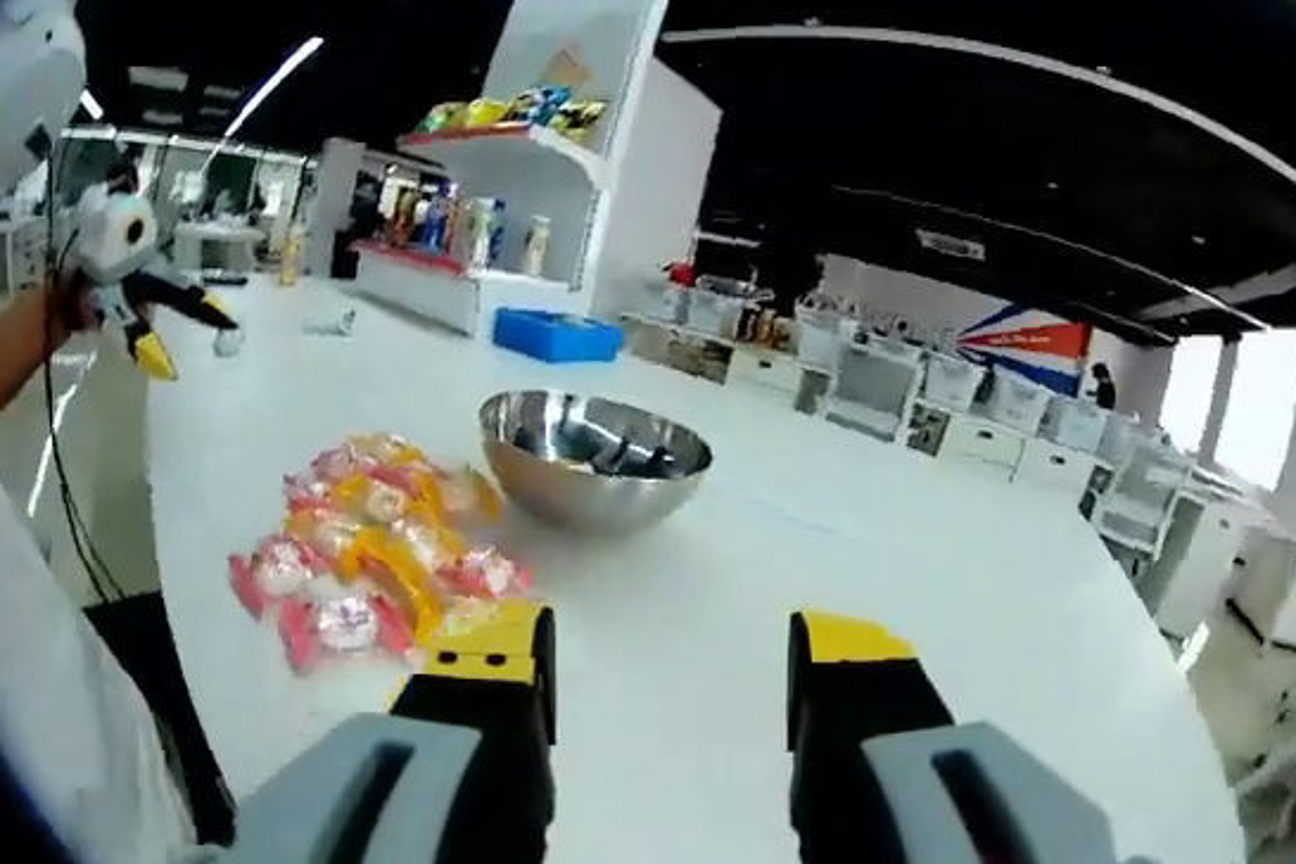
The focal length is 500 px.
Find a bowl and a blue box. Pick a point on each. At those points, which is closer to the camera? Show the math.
Bowl: pixel (608, 459), depth ≈ 45.7 cm
Blue box: pixel (551, 335), depth ≈ 103.9 cm
Compare the depths: 45.7 < 103.9
Answer: bowl
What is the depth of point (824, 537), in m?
0.512
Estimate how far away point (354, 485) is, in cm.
32.3
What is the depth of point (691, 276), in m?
3.108
